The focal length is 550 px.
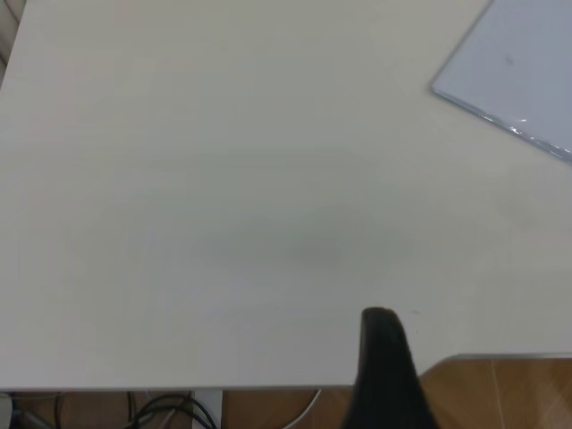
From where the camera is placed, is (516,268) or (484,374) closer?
(516,268)

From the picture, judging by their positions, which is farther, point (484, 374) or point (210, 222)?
point (484, 374)

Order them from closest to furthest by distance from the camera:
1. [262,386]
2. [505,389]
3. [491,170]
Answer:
[262,386]
[491,170]
[505,389]

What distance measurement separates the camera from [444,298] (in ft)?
1.553

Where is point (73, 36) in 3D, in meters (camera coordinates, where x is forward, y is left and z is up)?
(0.596, 0.235, 0.200)

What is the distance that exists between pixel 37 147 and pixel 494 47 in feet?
1.568

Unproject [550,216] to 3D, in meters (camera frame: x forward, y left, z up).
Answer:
(0.506, -0.237, 0.004)

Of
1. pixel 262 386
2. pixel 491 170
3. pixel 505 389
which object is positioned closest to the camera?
pixel 262 386

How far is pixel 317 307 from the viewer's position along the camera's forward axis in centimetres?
46.9

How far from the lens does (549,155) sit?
533mm

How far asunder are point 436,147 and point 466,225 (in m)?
0.085

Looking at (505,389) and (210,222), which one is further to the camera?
(505,389)

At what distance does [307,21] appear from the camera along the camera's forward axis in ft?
1.985

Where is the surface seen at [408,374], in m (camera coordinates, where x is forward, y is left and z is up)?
(0.095, -0.020, -0.027)

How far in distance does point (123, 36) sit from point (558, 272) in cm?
49.4

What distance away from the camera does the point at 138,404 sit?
129.3cm

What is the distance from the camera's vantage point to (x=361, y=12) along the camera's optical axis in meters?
0.610

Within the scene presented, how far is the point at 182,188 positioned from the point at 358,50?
9.52 inches

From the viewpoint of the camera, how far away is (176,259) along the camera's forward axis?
0.488 meters

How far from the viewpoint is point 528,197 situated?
51.4 centimetres

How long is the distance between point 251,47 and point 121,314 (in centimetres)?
30.9

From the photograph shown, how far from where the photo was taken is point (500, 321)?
46.5 centimetres

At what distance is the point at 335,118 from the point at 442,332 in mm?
232
